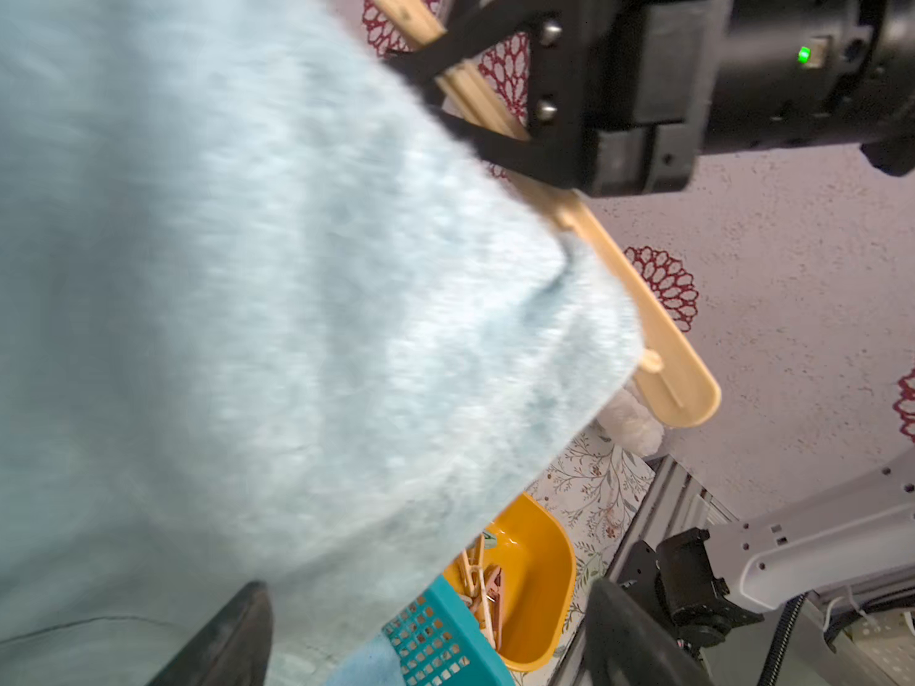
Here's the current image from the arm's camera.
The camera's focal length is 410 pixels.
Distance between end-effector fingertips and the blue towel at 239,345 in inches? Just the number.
2.7
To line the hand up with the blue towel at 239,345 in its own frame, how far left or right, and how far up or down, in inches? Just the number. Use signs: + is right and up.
[-1.4, 2.2]
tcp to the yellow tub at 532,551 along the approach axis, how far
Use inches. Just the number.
10.9
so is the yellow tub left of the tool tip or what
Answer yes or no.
no
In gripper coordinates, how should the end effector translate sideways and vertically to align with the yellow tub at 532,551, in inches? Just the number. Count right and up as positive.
[4.5, -12.2]
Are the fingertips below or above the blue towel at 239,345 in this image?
below
